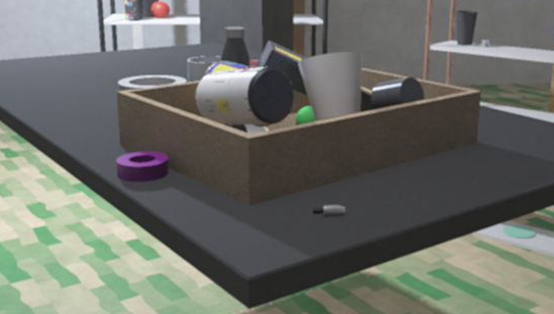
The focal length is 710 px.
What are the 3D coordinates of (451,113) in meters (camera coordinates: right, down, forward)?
(0.235, -0.058, 0.948)

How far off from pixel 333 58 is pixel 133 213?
1.089 ft

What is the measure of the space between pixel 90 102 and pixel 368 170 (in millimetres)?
586

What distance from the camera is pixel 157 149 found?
0.904m

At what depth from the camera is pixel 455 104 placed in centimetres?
94.9

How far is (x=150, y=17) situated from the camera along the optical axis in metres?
2.767

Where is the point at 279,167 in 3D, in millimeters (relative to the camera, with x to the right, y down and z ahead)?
(3, 12, 777)

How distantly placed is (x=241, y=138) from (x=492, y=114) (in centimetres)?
57.5

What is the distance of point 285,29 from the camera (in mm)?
2223

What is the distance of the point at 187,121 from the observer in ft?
2.731

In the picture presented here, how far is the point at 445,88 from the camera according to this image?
3.321 feet

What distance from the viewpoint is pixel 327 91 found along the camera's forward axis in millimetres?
938

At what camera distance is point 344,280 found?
1.940 m

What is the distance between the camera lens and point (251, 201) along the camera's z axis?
0.763 metres

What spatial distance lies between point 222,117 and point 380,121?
19.2 cm

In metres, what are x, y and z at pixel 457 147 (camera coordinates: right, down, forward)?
(0.250, -0.013, 0.974)

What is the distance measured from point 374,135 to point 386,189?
0.262 feet
